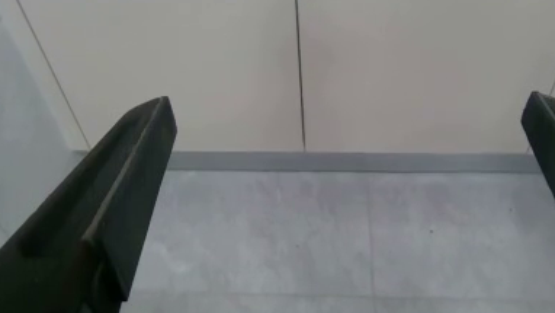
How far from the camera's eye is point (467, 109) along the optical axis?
32.04 inches

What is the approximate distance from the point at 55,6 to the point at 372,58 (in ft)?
1.644

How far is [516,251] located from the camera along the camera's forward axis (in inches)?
33.99

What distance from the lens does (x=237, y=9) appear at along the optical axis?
28.00 inches

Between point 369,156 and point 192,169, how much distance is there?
393 millimetres

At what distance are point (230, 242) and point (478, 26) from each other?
23.63 inches

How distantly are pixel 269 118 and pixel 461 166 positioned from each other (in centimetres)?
43.1

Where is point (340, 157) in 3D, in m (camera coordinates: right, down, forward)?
(0.136, 0.002, 1.000)

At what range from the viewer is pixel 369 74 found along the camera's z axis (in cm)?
77.7

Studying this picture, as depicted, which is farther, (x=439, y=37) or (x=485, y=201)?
(x=485, y=201)

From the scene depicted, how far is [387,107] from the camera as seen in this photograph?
2.713 ft

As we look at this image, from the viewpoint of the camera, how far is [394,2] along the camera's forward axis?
0.671 m

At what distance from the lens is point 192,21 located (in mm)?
735

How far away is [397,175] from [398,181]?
0.057 feet

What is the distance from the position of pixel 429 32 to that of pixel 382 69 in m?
0.098

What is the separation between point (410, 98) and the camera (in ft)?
2.647

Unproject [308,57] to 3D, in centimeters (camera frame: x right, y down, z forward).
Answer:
(5.2, -16.3, 76.4)

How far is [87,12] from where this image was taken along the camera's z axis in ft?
2.434

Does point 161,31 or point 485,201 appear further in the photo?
point 485,201

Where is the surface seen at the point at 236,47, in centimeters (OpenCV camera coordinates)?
(-6.6, -17.7, 76.2)

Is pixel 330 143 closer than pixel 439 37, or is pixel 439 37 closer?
pixel 439 37
